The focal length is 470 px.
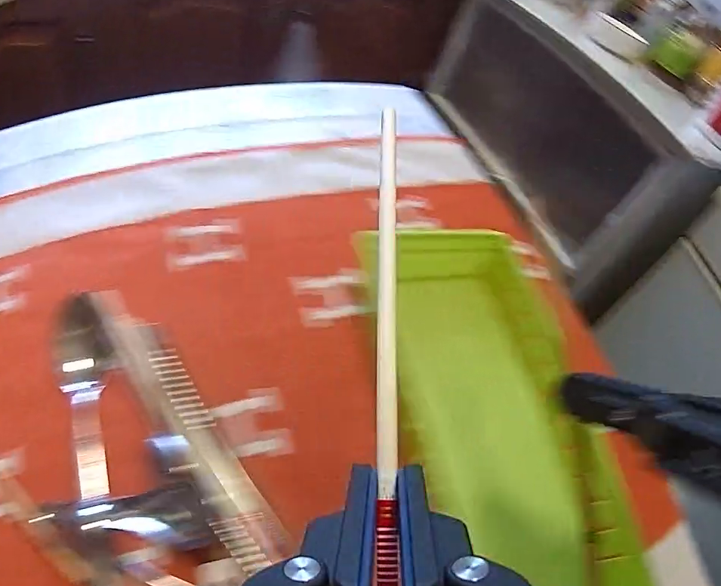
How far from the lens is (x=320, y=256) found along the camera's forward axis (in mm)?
348

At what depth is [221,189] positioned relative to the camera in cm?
36.9

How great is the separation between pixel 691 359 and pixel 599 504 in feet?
1.527

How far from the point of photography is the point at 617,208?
2.134 ft

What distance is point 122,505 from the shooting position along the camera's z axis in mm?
209

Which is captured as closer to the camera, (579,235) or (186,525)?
(186,525)

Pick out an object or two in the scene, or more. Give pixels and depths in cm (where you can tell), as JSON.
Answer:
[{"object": "pale chopstick", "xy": [386, 300]}, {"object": "green tray", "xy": [477, 391], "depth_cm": 30.3}]

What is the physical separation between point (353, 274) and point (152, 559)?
23.5 centimetres

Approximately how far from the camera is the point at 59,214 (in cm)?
32.1

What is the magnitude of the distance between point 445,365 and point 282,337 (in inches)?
4.38

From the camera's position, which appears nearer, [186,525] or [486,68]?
[186,525]

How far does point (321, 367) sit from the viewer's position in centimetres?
29.2

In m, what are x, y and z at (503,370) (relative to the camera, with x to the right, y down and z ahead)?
(0.102, 0.054, 0.319)

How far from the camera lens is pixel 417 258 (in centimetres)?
33.7

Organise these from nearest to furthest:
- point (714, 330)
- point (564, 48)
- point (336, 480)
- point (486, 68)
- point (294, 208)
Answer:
point (336, 480) < point (294, 208) < point (714, 330) < point (564, 48) < point (486, 68)

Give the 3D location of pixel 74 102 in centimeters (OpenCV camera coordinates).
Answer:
(-54.3, -37.9, 71.1)

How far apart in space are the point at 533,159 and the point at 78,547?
0.857 meters

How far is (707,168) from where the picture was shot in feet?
1.663
